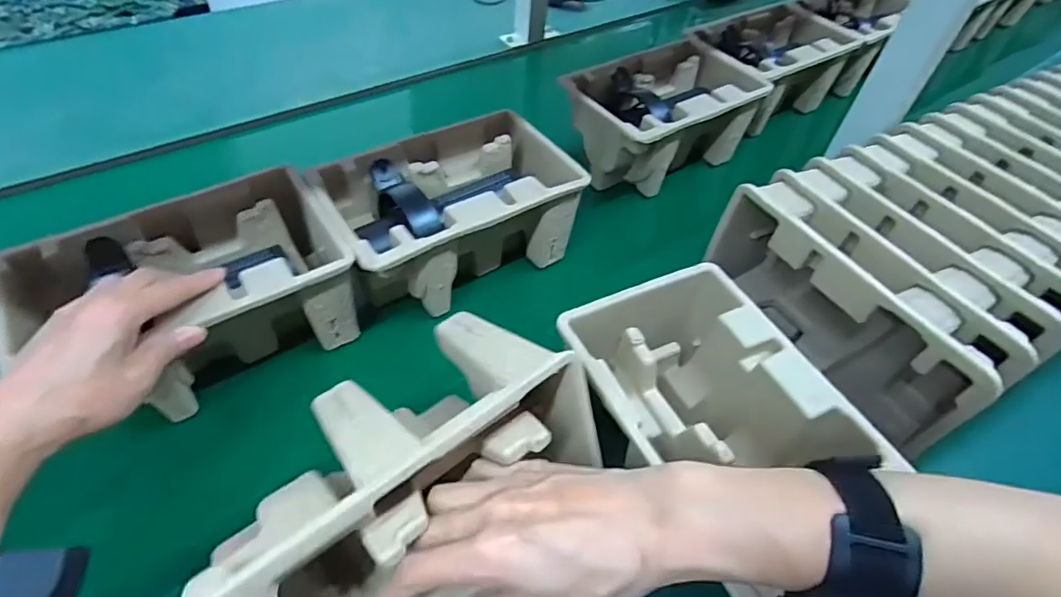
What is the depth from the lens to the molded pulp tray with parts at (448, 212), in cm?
53.9
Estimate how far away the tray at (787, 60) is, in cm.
76.5
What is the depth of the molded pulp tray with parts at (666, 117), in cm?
67.1
